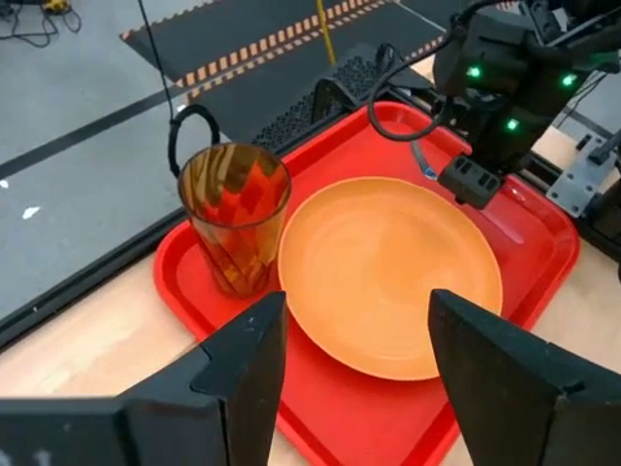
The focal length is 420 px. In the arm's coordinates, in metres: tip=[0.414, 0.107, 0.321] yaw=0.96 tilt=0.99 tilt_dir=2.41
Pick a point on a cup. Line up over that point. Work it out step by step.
Cup: at (233, 214)
Where the gripper would land: below the picture
Gap right in the picture ≈ -0.057 m
Gap up in the picture ≈ 0.202 m
Picture right, in the arm's axes = (cos(yaw), sin(yaw)) = (cos(0.96), sin(0.96)) = (0.574, 0.819)
Picture up, in the arm's axes = (-sin(yaw), cos(yaw)) = (-0.819, 0.574)
Move = gap right × picture right + gap up × picture up = -0.057 × (0.574, 0.819) + 0.202 × (-0.819, 0.574) = (-0.198, 0.069) m
Goal = tip + move = (0.414, 0.107) + (-0.198, 0.069) = (0.216, 0.176) m
Distance to move = √((-0.198)² + 0.069²) = 0.210 m
Lined up before moving (within 0.02 m)? 0.210 ≥ 0.02, so no
